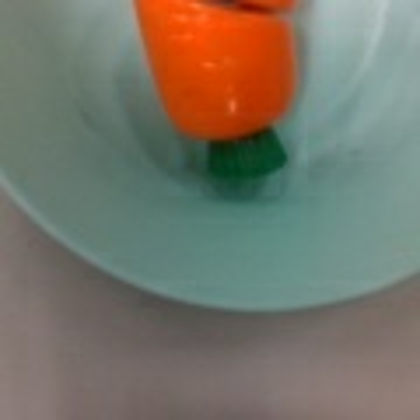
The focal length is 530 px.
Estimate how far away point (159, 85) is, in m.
0.122
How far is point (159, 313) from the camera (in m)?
0.176
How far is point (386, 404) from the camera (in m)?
0.188
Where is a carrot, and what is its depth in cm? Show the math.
Location: (222, 75)
Edge pixels: (159, 89), (292, 89)
Size in the image = 292 − 159 = 133 px
Actual size ≈ 3.0 cm
Distance = focal length × actual size ÷ size in the image = 530 × 3.0 ÷ 133 = 12.0 cm
